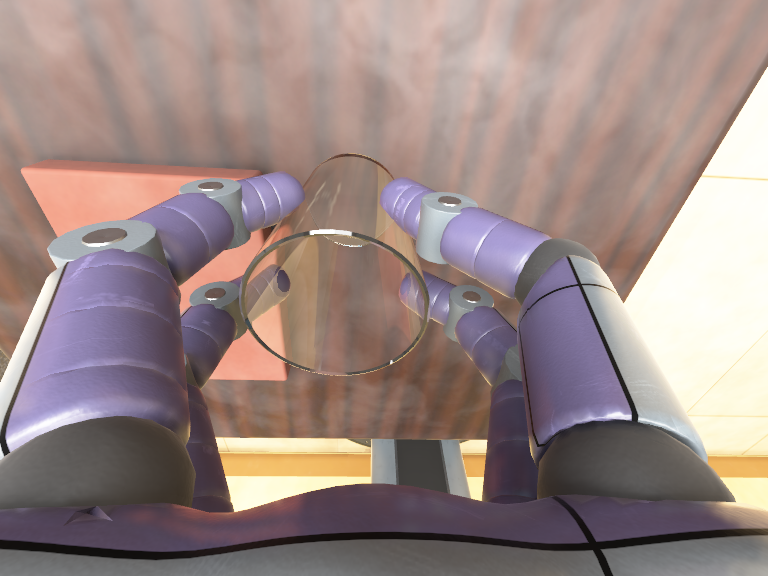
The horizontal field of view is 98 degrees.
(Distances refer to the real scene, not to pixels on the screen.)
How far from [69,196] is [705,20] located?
1.187 feet

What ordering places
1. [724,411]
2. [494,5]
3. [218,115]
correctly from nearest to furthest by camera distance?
1. [494,5]
2. [218,115]
3. [724,411]

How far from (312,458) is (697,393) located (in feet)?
5.40

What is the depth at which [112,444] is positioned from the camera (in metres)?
0.04

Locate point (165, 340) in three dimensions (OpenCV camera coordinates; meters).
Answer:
(-0.039, 0.009, 0.060)

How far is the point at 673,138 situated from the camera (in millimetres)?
205

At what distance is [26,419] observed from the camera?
0.134ft

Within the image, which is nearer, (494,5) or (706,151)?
(494,5)

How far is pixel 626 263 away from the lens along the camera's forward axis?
257 mm

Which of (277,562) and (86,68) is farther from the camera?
(86,68)

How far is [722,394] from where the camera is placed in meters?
1.36

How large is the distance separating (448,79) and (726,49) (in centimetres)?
15.0

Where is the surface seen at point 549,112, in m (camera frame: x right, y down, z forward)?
(0.097, -0.103, 0.195)

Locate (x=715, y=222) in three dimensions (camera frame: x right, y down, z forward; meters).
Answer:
(0.903, -0.179, 0.903)

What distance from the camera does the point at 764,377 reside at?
4.262 ft

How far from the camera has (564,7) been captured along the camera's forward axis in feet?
0.55

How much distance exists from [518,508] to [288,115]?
0.21 m

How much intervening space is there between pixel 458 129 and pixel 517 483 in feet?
0.61

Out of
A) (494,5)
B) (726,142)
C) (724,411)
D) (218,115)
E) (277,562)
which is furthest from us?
(724,411)

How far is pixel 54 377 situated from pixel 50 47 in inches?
8.87

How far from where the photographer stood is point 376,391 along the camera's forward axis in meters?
0.34

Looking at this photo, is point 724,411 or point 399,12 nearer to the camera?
point 399,12

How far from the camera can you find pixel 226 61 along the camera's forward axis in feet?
0.58
